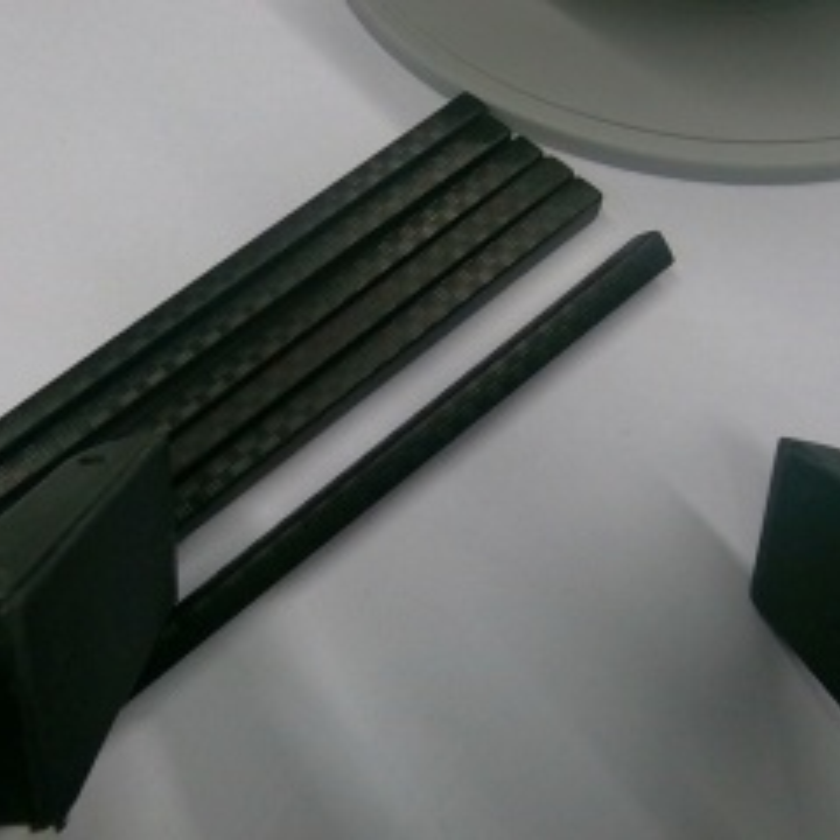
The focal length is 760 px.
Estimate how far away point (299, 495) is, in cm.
10.8
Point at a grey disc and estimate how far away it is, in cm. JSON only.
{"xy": [694, 89], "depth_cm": 13.8}
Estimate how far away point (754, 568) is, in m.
0.103
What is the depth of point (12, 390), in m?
0.116
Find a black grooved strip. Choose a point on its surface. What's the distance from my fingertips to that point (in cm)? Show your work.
Where the fingertips would meet: pixel (451, 464), depth: about 11.2 cm
Black grooved strip: pixel (421, 439), depth: about 11.0 cm
Ahead = object depth - fingertip depth = 11.0 - 11.2 = -0.2 cm
Right of the fingertips: about -0.4 cm
Down from the fingertips: about -0.4 cm
Distance = sqrt(ahead^2 + right^2 + down^2) = sqrt((-0.2)^2 + (-0.4)^2 + (-0.4)^2) = 0.6 cm
